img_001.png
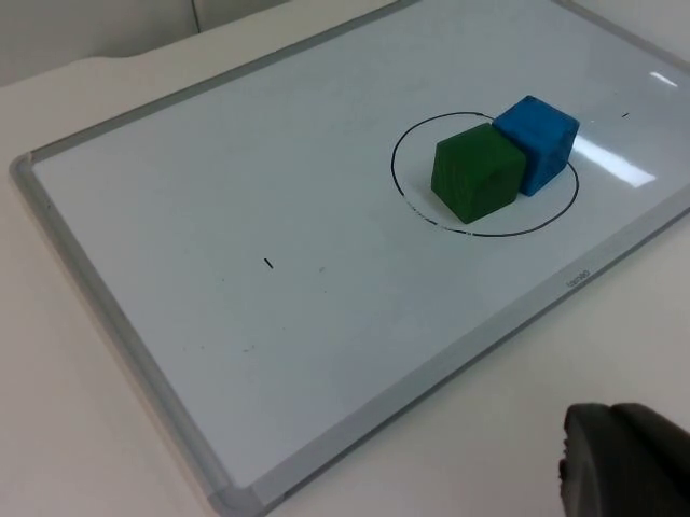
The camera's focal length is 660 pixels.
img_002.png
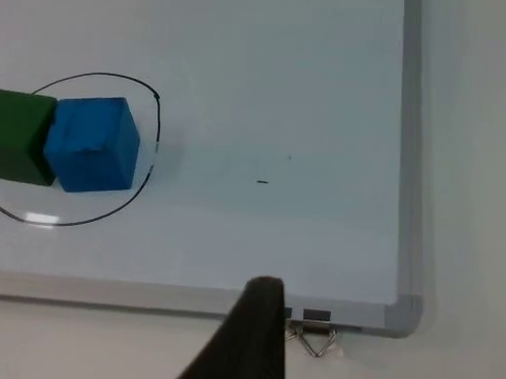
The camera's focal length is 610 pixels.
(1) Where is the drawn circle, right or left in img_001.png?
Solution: right
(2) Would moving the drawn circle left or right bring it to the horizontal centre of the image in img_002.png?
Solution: right
